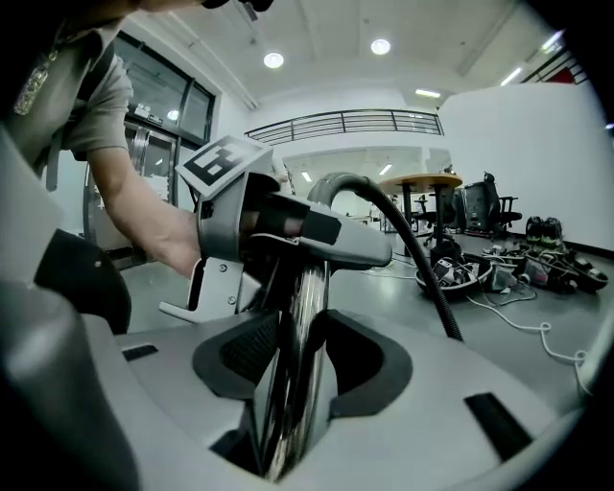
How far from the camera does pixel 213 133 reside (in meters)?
3.04

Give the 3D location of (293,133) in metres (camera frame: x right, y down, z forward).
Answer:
(-0.282, -3.225, 3.829)

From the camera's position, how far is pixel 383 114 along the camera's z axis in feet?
10.45

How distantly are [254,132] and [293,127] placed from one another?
4.502 ft

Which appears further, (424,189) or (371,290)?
(424,189)

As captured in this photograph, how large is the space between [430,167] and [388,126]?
1.78m

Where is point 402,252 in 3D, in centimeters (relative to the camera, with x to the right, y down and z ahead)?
(115.9, 15.0, 148.1)

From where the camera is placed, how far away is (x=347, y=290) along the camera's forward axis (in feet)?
2.64

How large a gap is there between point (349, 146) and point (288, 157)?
180.6 centimetres

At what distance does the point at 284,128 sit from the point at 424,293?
5.16 metres

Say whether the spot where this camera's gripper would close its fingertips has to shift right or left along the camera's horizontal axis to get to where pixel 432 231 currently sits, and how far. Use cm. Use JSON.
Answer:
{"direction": "right", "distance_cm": 203.1}

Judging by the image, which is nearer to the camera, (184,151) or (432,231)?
(432,231)

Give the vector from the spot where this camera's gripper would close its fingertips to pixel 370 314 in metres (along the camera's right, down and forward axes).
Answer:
(0.303, 0.270, 0.447)

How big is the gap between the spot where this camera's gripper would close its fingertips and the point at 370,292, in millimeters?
785

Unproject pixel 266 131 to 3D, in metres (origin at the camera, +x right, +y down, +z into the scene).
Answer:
(-1.185, -3.544, 4.040)

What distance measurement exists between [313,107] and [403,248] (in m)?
4.82

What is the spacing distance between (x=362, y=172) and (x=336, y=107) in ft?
8.99

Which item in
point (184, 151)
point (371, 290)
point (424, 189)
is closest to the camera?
point (371, 290)

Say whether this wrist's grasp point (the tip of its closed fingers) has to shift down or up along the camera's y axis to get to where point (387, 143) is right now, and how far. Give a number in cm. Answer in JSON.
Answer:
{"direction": "up", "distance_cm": 267.2}

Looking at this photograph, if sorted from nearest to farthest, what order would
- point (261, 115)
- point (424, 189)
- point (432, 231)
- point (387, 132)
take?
1. point (424, 189)
2. point (432, 231)
3. point (387, 132)
4. point (261, 115)

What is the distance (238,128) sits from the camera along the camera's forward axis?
12.508ft

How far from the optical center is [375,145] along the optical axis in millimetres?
3267

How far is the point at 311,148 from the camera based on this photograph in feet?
12.13

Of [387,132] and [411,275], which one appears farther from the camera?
[387,132]

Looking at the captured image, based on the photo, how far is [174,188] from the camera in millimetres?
2298

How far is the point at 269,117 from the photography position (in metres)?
3.99

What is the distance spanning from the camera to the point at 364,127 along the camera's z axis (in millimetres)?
3384
